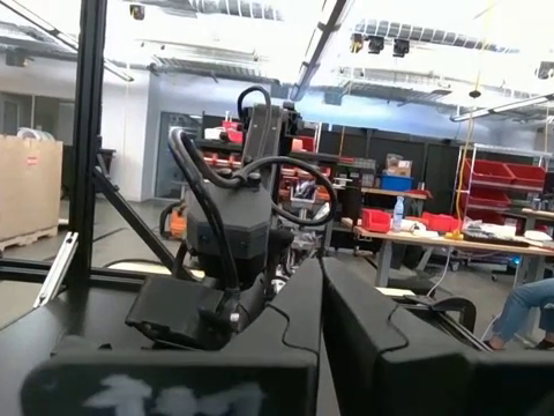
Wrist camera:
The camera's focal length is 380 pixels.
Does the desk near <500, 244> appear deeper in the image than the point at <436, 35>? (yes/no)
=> No
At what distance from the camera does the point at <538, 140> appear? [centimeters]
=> 489.4 centimeters
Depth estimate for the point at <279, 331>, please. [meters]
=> 0.064 meters
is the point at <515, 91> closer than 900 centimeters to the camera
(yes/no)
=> Yes
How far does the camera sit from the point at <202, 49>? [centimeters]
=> 468.7 centimeters
